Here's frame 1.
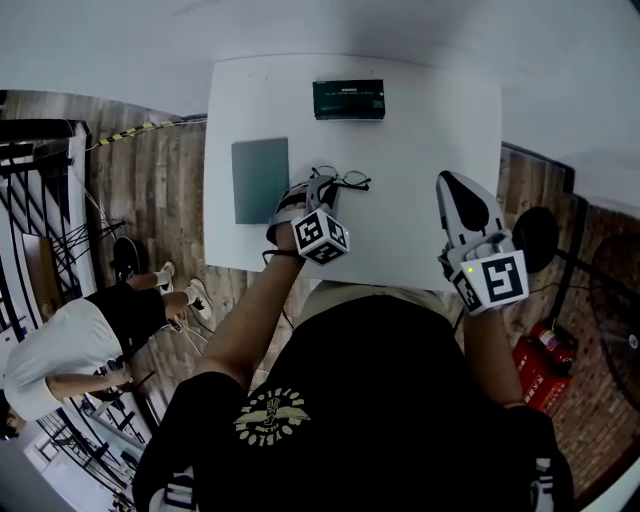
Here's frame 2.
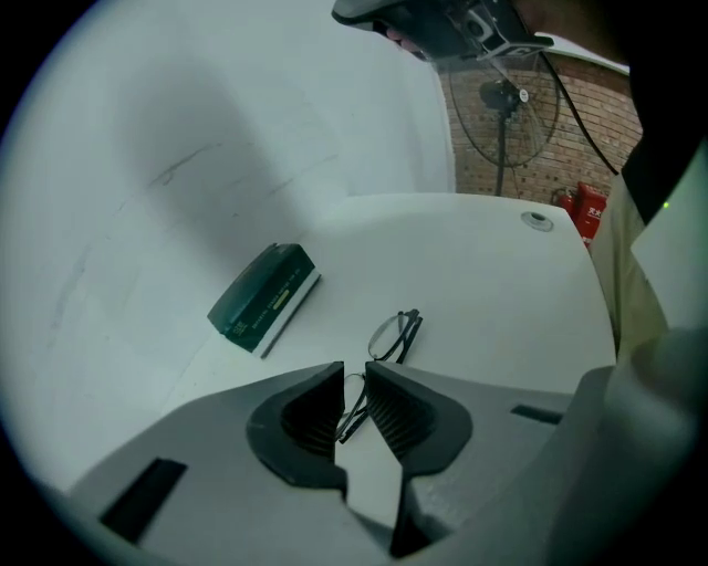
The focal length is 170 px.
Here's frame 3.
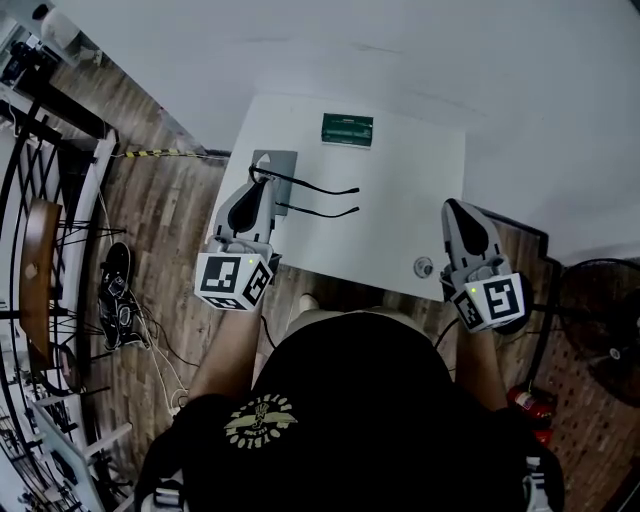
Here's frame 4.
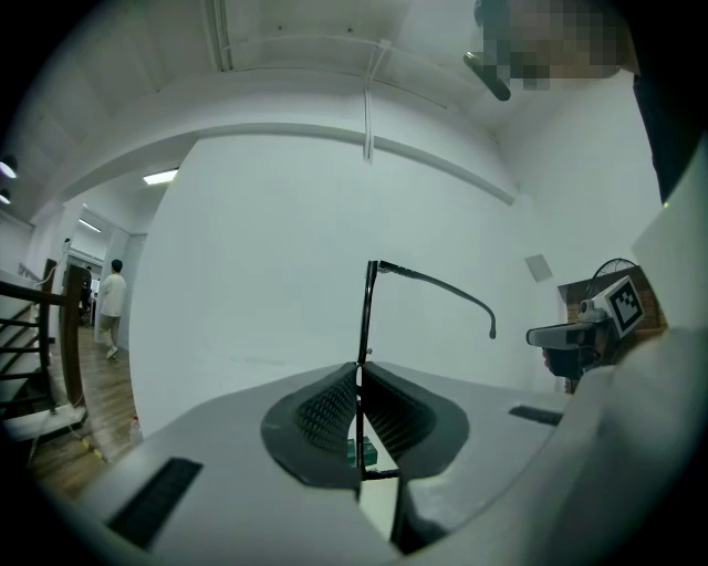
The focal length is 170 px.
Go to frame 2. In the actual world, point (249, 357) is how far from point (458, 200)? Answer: 20.0 in
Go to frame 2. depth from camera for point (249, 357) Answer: 8.6 in
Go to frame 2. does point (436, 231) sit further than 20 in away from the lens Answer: no
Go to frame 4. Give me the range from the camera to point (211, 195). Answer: 22.3 in
